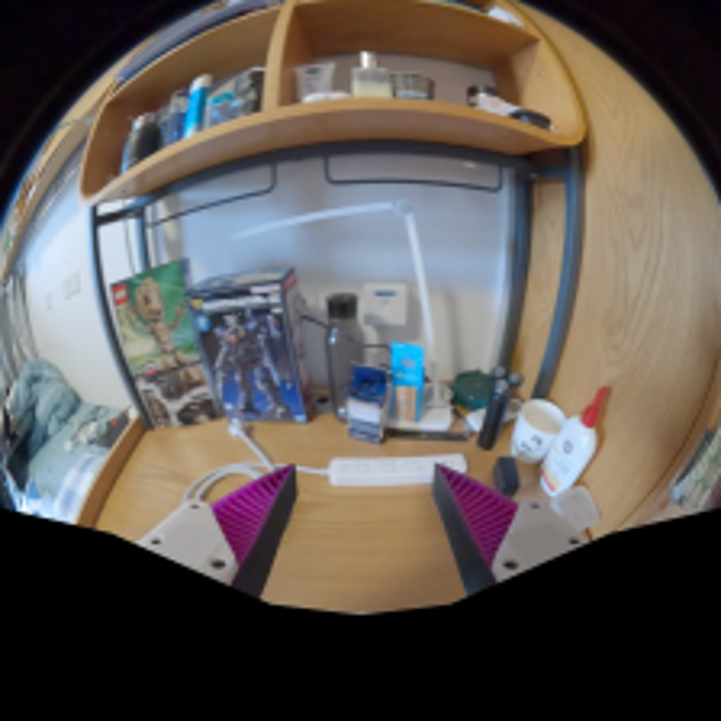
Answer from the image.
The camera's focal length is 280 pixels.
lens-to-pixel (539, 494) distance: 14 inches.
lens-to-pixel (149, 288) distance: 17 inches.
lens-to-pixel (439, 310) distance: 24 inches.
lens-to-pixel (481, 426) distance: 19 inches.
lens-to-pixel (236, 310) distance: 17 inches.
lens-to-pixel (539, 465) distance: 16 inches.
